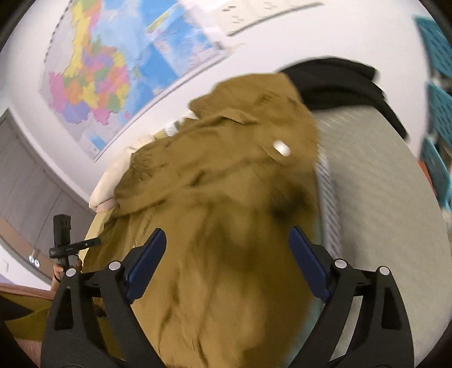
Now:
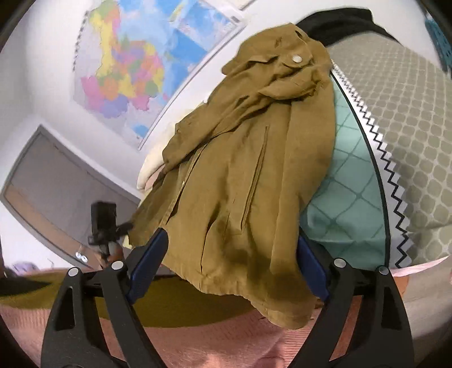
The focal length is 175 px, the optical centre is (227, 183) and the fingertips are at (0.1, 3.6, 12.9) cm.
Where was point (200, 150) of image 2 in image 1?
[152, 211]
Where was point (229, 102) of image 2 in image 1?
[190, 165]
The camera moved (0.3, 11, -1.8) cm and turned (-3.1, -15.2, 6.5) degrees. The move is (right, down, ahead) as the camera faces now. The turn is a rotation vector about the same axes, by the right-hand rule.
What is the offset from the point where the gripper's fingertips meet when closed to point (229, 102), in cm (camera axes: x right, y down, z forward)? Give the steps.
Match in image 1: (190, 165)
Lens distortion: too large to triangulate
Estimated depth ≈ 28.6 cm
Right of the camera ≈ 0.3 cm
Down from the camera ≈ -14.3 cm
Offset = (right, down, depth) - fingertips = (0.3, -14.3, 28.6) - (0.1, 3.6, 12.9) = (0.2, -17.9, 15.7) cm
Between the fingers? no
